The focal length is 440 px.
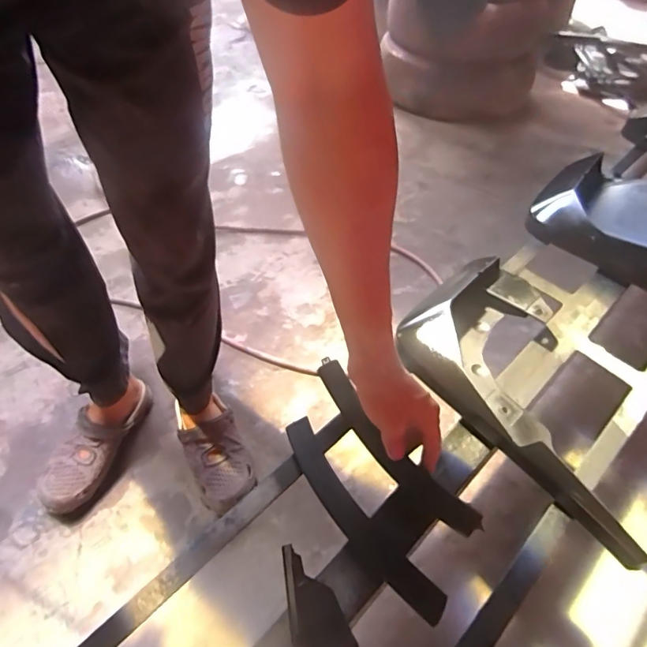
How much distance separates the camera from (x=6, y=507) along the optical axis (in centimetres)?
77.2

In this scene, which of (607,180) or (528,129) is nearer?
(607,180)

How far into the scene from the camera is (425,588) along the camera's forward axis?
43.6 centimetres

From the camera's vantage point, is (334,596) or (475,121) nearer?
(334,596)

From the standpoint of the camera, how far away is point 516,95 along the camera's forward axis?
61.01 inches

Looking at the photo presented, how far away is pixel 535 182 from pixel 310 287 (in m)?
0.832

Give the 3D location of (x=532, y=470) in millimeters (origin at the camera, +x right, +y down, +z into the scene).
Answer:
(230, 162, 490)

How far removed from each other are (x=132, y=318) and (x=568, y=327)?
88.9 cm

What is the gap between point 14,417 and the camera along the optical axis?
2.886 ft

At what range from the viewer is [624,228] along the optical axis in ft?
2.330

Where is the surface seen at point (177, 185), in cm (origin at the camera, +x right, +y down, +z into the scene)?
(-16.1, -15.2, 48.9)

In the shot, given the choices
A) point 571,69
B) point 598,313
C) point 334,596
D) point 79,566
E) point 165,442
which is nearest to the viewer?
point 334,596

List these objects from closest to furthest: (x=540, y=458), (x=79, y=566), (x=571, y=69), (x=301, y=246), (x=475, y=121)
1. (x=540, y=458)
2. (x=79, y=566)
3. (x=301, y=246)
4. (x=475, y=121)
5. (x=571, y=69)

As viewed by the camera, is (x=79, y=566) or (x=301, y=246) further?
(x=301, y=246)

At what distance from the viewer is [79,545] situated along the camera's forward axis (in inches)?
29.57

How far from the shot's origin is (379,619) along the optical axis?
0.682 m

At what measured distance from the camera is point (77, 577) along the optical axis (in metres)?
0.722

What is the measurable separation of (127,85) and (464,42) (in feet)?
4.632

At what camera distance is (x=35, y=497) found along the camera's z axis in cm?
78.6

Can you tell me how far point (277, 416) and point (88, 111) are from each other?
2.071 ft

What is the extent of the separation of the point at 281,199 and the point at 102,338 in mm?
813

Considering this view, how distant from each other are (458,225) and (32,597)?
4.197 ft

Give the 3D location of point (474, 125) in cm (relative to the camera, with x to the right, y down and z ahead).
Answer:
(51.5, -67.4, 151.6)
